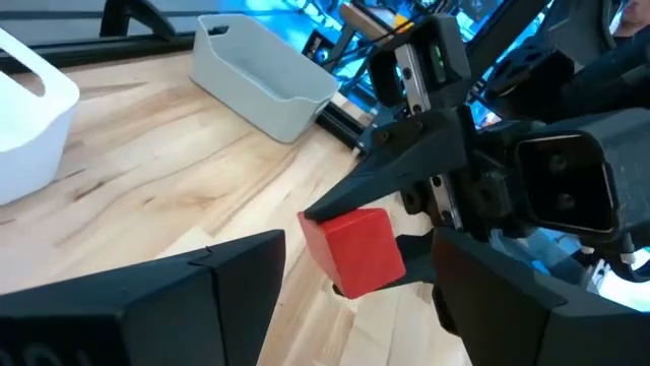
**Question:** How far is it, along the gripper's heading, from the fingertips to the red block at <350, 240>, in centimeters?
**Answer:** 1.5 cm.

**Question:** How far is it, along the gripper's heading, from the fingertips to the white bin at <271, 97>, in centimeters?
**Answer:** 35.2 cm.

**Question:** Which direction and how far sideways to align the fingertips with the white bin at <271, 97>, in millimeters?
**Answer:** Left 86 mm.

